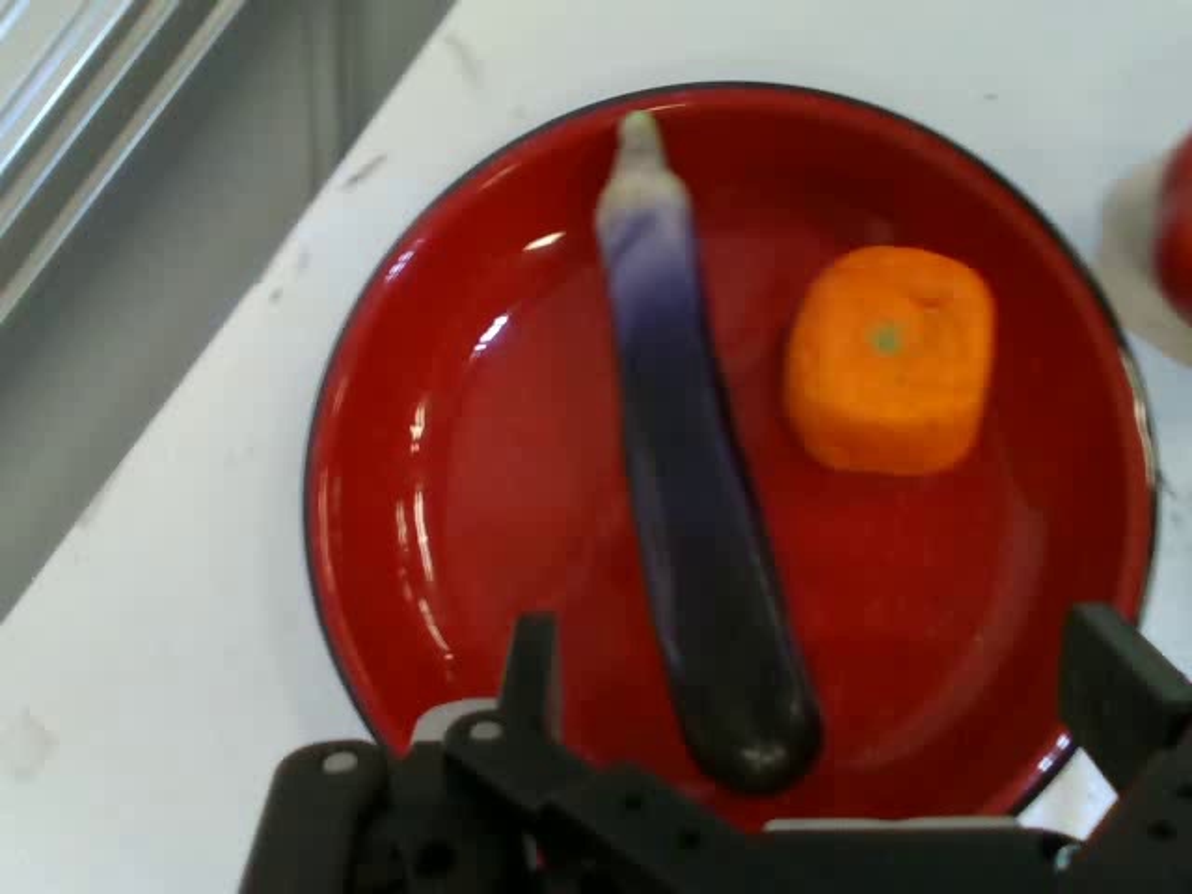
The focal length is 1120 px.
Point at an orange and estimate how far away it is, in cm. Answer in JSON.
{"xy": [887, 360], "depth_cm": 30.9}
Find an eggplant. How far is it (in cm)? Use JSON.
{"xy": [693, 542], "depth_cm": 31.4}
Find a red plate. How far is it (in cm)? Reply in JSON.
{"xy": [431, 487], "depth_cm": 37.4}
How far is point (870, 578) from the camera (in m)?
0.345
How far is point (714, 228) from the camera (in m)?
0.378
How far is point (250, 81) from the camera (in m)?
0.472
